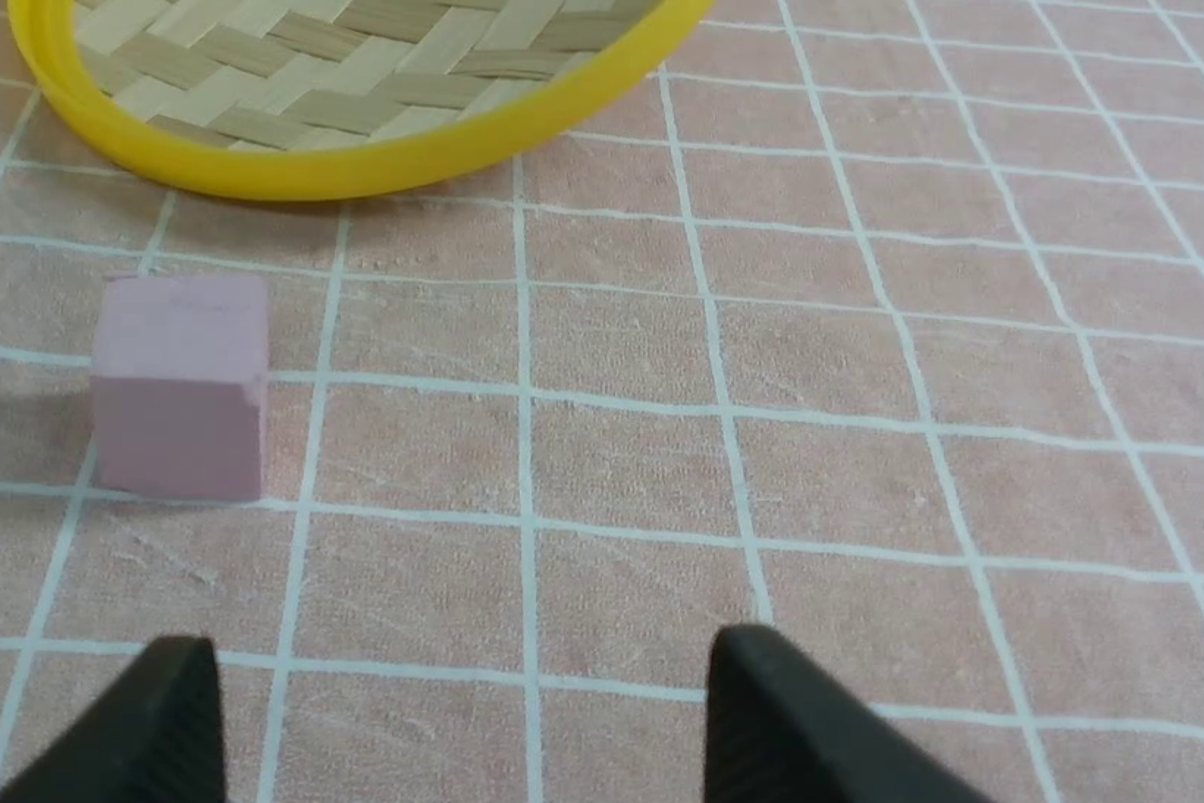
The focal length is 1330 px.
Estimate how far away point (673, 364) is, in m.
0.328
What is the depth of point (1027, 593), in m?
0.280
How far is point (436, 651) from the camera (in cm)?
26.1
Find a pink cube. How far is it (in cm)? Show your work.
Location: (181, 336)
Edge pixels: (179, 276), (179, 498)
Size in the image = 498 - 276 = 222 px
Real size ≈ 4.7 cm
Distance from the camera = focal length · real size / size in the image = 1330 · 4.7 / 222 = 28.2 cm
